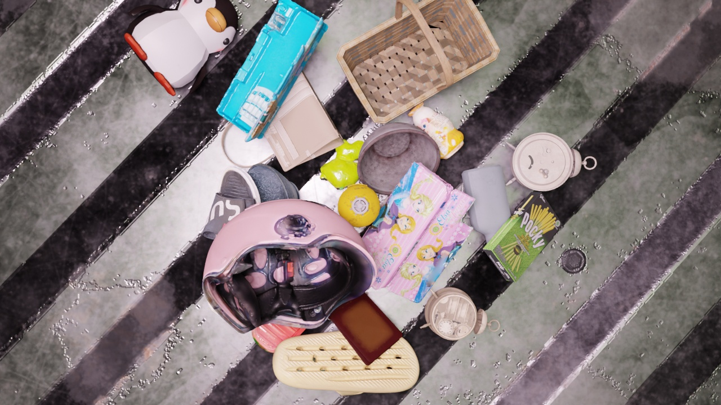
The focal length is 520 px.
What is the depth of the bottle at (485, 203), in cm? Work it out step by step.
Edges: (474, 168), (488, 241)
Actual span ≈ 13.5 cm
Apparent span = √((488 - 474)² + (241 - 168)²) = 74 px
Depth = focal length × actual span / apparent span = 520 × 13.5 / 74 = 94.9 cm
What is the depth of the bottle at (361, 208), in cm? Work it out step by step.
Edges: (358, 183), (358, 227)
Actual span ≈ 7.5 cm
Apparent span = 227 - 183 = 44 px
Depth = focal length × actual span / apparent span = 520 × 7.5 / 44 = 88.6 cm
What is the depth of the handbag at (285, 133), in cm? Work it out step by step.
Edges: (229, 161), (323, 105)
Actual span ≈ 19.4 cm
Apparent span = √((323 - 229)² + (161 - 105)²) = 109 px
Depth = focal length × actual span / apparent span = 520 × 19.4 / 109 = 92.6 cm
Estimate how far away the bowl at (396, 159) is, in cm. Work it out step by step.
Edges: (358, 158), (440, 158)
Actual span ≈ 14.5 cm
Apparent span = 440 - 358 = 82 px
Depth = focal length × actual span / apparent span = 520 × 14.5 / 82 = 92.0 cm
